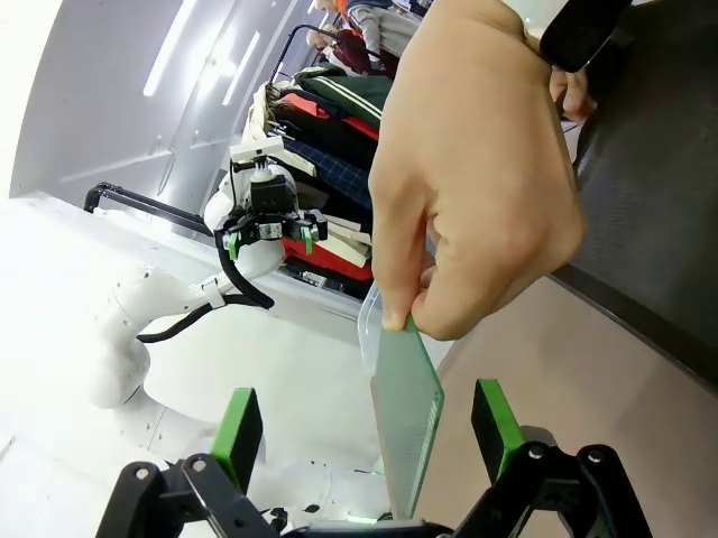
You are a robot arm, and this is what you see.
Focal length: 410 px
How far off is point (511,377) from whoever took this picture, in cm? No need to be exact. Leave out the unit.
44

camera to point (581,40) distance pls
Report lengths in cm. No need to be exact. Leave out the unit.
13

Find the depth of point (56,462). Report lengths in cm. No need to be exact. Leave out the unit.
192

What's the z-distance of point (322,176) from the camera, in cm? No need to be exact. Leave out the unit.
166

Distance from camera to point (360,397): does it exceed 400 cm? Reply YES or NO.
NO.

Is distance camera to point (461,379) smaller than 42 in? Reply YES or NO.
YES.

